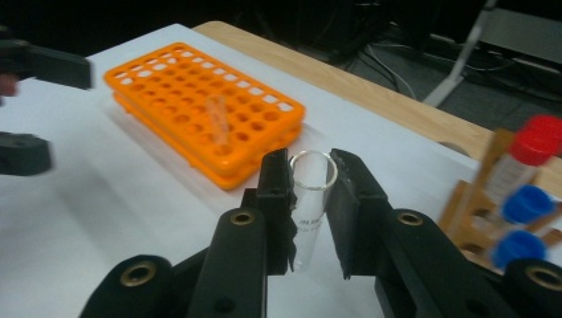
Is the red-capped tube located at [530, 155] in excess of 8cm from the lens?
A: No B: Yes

B

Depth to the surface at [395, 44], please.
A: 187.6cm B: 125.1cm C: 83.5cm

A

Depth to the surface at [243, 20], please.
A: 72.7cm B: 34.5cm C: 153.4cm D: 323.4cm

C

